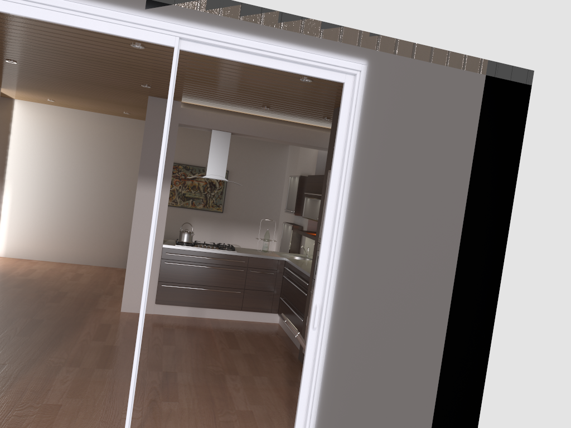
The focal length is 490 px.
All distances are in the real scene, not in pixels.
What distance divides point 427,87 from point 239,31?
1.25 metres

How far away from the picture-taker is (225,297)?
252 inches

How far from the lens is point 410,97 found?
10.4 ft

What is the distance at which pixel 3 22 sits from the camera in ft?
11.9

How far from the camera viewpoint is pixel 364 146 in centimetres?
311

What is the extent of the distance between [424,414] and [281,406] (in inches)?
48.5

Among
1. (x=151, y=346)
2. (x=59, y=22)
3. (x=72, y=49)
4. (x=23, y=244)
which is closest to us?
(x=59, y=22)

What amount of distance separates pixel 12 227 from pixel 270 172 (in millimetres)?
4631

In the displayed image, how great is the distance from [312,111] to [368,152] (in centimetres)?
254

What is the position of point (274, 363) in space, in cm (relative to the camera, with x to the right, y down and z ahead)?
(-11, 154, 507)

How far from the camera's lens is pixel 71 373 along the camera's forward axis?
13.6 ft

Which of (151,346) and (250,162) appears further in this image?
(250,162)

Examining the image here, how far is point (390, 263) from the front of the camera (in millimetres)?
3212

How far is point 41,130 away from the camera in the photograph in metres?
8.49

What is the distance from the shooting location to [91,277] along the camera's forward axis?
785 cm

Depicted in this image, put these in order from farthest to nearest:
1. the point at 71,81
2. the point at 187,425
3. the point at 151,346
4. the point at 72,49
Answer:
the point at 71,81 → the point at 151,346 → the point at 72,49 → the point at 187,425

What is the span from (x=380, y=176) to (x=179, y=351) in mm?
3016

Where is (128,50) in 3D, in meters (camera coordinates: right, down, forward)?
(-1.26, -1.31, 3.98)

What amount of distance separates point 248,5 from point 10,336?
3.93 meters

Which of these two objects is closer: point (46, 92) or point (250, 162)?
point (46, 92)

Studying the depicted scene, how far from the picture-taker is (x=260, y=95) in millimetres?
5034

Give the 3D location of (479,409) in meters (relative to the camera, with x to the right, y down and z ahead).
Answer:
(1.36, 1.37, 3.45)

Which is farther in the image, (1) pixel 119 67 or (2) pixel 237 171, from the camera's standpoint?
(2) pixel 237 171
